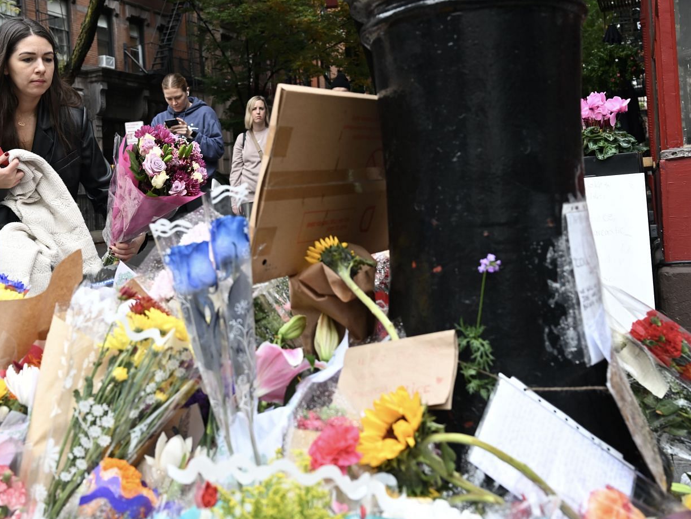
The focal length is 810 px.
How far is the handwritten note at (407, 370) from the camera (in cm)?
161.1
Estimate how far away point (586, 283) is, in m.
1.821
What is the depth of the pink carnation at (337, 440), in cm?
140.2
